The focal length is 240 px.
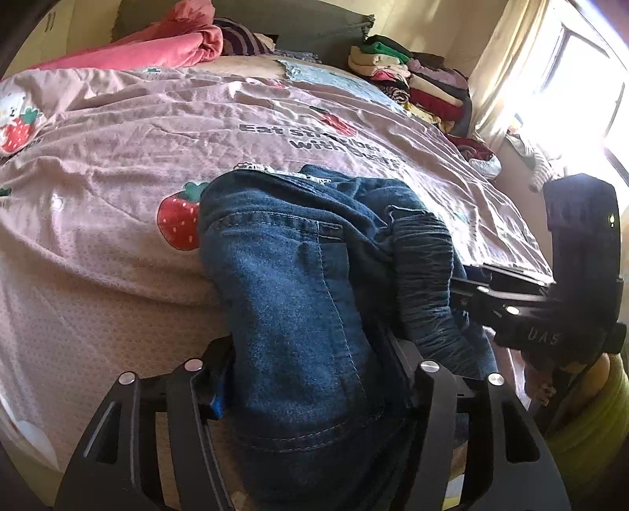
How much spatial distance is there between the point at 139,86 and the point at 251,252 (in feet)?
1.399

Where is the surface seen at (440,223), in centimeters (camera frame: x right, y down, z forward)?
(6.7, -1.8, 11.2)

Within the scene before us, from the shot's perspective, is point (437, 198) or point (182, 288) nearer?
point (182, 288)

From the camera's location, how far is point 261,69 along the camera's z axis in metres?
0.665

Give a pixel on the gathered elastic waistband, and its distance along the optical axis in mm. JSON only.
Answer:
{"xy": [425, 275], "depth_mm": 107}

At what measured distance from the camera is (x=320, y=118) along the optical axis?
342mm

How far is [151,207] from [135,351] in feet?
0.346

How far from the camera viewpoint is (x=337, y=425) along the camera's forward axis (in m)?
0.071

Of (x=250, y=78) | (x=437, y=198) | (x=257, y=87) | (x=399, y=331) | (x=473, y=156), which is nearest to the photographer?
(x=399, y=331)

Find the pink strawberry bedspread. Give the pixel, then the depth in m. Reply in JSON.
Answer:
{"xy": [118, 157], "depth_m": 0.165}

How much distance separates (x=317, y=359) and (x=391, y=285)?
53 mm

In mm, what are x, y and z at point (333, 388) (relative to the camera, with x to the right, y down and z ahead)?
(8, 46, 78)

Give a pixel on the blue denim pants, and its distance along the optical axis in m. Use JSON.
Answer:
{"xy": [283, 275], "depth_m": 0.100}

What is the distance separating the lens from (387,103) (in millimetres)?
817

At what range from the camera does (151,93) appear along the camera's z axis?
258mm

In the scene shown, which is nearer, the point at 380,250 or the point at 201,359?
the point at 201,359

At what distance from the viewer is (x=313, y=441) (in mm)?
66

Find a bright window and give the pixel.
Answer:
[570, 98]

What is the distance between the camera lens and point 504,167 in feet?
4.129

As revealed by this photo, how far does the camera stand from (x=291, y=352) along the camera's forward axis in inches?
3.20

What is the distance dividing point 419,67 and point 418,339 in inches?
78.86
